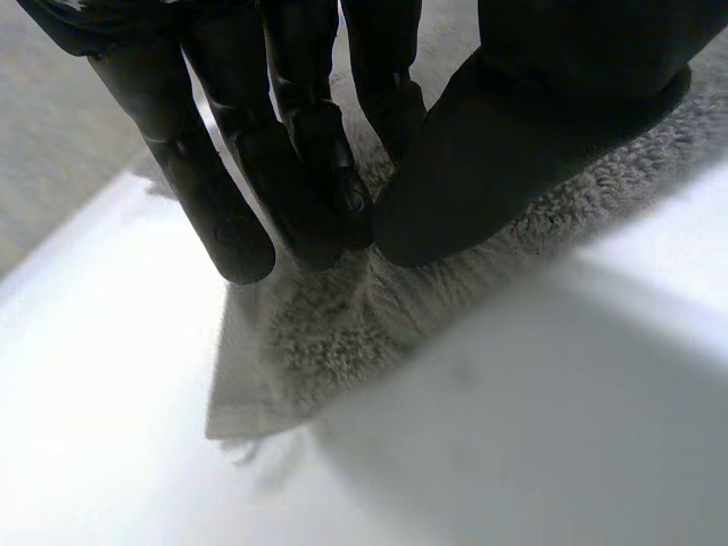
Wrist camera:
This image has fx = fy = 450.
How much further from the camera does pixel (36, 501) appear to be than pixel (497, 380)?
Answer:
approx. 0.069 meters
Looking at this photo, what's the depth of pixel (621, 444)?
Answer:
approx. 0.085 meters
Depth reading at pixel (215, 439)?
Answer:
approx. 0.143 meters
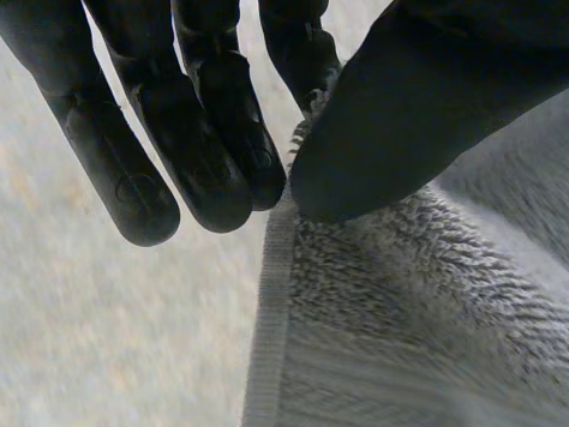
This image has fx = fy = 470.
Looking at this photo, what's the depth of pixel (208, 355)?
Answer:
approx. 0.668 meters
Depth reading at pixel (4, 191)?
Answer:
approx. 0.613 meters
